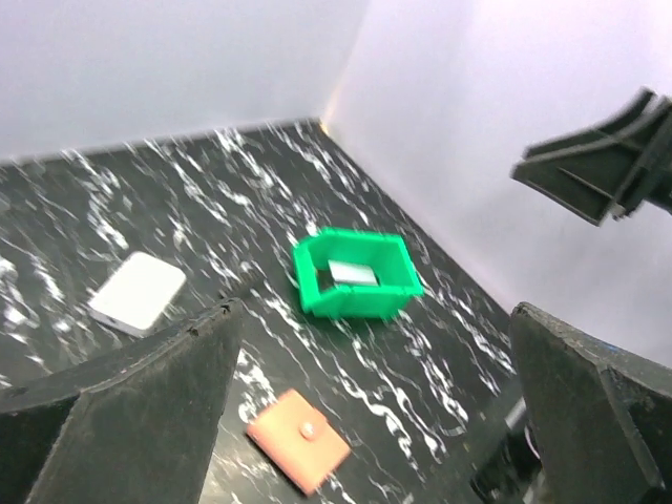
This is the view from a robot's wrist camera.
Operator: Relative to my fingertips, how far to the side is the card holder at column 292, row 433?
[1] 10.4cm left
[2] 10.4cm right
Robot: 1
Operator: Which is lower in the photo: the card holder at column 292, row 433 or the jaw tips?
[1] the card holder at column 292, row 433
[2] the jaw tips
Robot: 1
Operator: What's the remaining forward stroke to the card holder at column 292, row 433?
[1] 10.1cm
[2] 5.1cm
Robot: 1
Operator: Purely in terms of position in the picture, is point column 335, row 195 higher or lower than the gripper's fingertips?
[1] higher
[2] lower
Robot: 1
